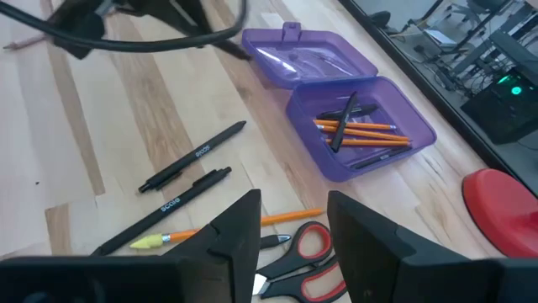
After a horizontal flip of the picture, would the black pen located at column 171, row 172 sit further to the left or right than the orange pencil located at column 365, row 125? Right
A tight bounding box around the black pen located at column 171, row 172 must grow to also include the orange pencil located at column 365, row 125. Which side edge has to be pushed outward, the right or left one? Right
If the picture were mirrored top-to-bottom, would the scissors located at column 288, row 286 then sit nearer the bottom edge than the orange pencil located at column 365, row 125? No
